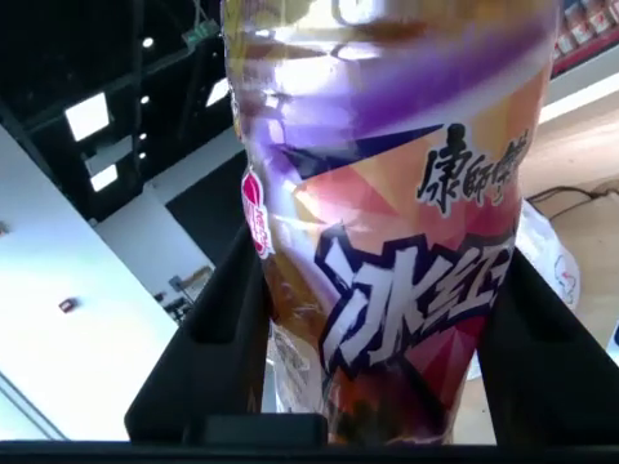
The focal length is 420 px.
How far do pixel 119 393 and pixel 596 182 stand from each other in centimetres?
331.2

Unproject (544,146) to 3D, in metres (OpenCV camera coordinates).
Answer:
(0.377, -0.137, 0.646)

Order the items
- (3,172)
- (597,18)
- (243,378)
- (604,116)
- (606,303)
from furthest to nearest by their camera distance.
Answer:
(3,172), (597,18), (604,116), (606,303), (243,378)

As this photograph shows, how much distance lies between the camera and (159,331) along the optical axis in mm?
3283

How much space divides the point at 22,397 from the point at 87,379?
36.8 cm

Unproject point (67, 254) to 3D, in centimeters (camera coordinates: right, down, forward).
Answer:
(-174.1, 16.6, 314.3)

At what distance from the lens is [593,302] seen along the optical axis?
430 mm

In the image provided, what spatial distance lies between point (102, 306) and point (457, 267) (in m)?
3.495

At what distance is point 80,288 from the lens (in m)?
3.134

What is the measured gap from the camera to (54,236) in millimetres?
3130

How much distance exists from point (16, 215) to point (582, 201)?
11.378 feet

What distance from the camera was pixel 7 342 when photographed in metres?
2.896

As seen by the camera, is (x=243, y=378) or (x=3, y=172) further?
(x=3, y=172)

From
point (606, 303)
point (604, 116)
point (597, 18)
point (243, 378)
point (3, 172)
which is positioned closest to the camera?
point (243, 378)

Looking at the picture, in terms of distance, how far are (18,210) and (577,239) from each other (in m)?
3.486

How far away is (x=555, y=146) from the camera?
2.062 feet

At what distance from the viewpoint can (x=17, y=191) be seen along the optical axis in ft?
10.138

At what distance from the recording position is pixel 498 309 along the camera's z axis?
0.088 metres

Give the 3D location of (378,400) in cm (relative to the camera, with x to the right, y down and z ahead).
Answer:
(1.5, 3.6, 8.9)

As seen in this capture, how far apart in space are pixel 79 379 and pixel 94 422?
315 millimetres

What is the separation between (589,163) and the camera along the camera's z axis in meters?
0.607

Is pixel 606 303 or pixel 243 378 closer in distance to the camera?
pixel 243 378
